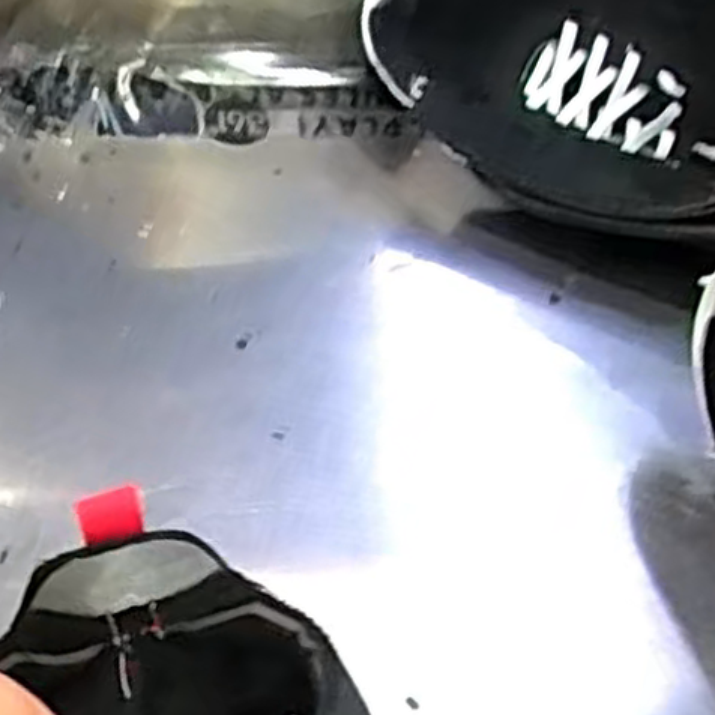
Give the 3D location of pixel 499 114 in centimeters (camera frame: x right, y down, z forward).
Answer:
(7.0, -12.0, 54.3)

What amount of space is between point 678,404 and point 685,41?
204 mm

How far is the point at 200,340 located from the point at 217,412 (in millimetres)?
42

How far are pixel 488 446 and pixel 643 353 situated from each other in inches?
3.78

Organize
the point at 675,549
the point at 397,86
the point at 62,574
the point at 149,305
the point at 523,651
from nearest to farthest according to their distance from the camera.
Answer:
the point at 62,574
the point at 523,651
the point at 675,549
the point at 149,305
the point at 397,86

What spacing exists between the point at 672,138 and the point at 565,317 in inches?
5.61

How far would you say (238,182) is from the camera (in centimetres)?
53.8

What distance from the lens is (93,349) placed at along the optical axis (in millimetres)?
424

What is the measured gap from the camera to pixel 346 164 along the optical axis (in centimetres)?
56.2

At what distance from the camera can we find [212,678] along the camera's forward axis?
0.29m

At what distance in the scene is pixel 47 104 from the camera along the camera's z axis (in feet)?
1.86

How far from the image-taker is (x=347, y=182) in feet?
1.82

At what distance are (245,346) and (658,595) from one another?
194 mm

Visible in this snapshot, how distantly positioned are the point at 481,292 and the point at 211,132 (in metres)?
0.18

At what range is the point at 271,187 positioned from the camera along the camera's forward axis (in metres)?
0.54

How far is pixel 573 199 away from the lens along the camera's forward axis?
1.632 ft

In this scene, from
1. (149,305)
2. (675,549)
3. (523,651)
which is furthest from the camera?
(149,305)

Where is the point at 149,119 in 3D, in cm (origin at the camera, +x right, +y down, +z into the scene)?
(-11.1, -12.5, 56.0)

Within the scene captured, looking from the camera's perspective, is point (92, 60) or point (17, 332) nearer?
point (17, 332)

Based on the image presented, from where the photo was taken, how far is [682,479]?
42.5 cm

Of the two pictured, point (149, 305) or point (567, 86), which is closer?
point (149, 305)

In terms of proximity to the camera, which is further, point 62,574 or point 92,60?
point 92,60

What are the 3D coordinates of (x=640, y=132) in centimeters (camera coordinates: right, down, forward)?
(14.1, -11.1, 54.8)
